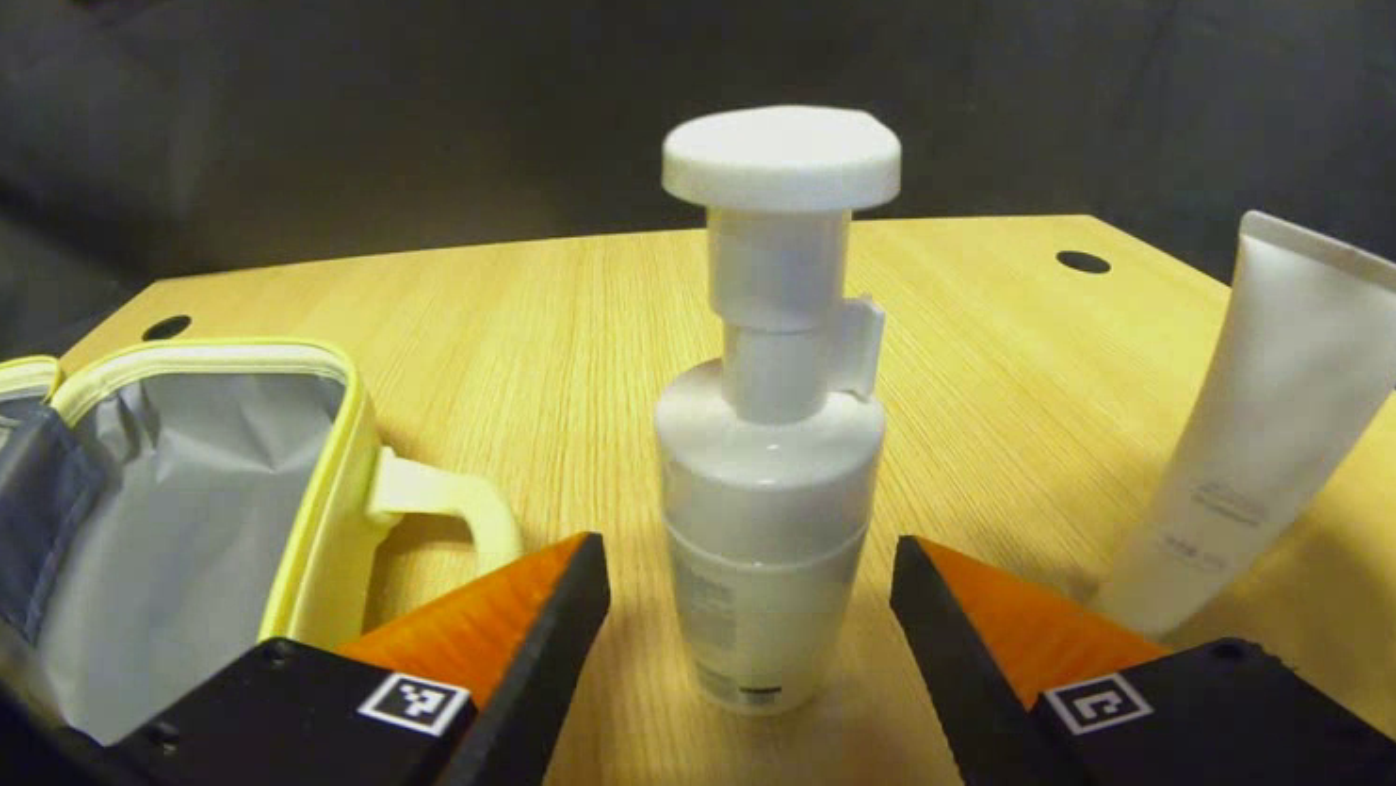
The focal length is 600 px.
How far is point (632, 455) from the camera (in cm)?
27.9
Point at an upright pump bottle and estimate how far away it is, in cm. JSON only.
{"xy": [771, 447], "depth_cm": 10.1}
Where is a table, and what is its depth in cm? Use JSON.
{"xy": [1016, 372], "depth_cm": 32.3}
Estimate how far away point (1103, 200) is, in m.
0.610
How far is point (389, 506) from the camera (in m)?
0.188
